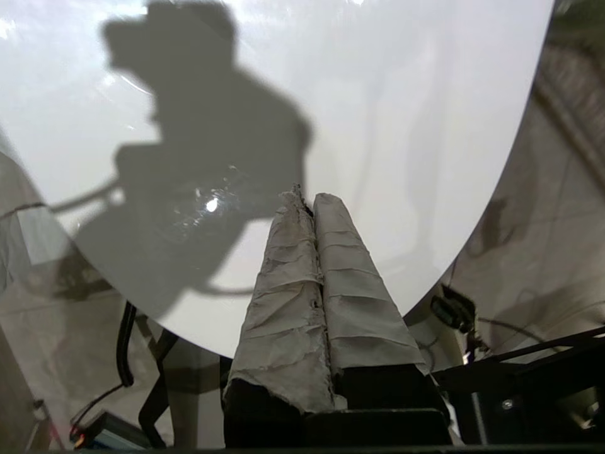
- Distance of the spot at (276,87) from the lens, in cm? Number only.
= 26.9
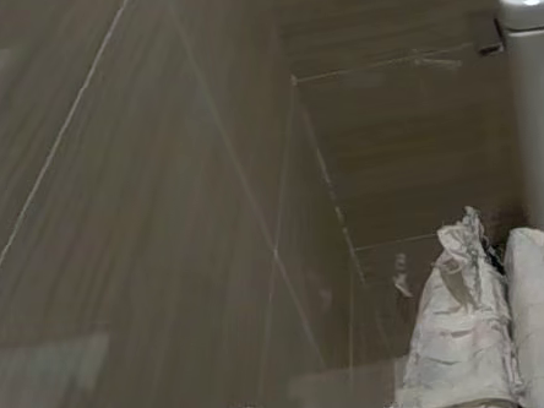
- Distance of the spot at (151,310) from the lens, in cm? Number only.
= 51.1
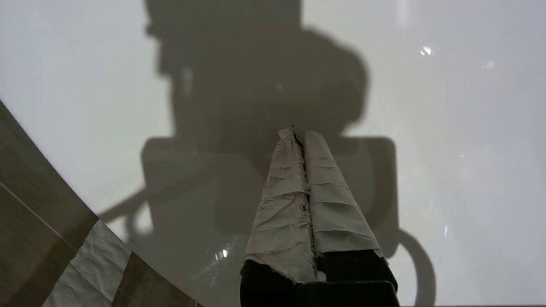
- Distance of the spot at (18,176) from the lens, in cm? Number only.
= 49.1
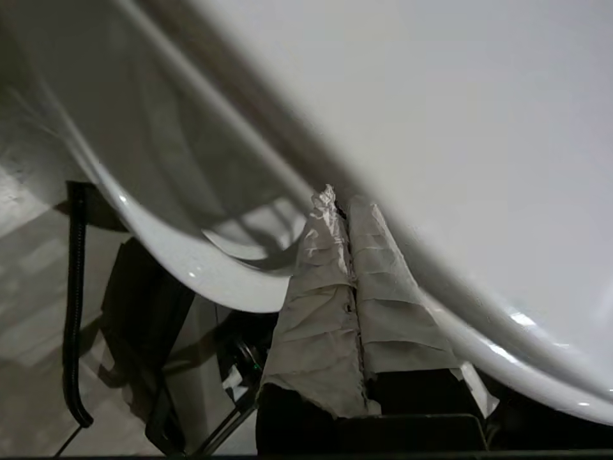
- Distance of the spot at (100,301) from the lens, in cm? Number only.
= 76.7
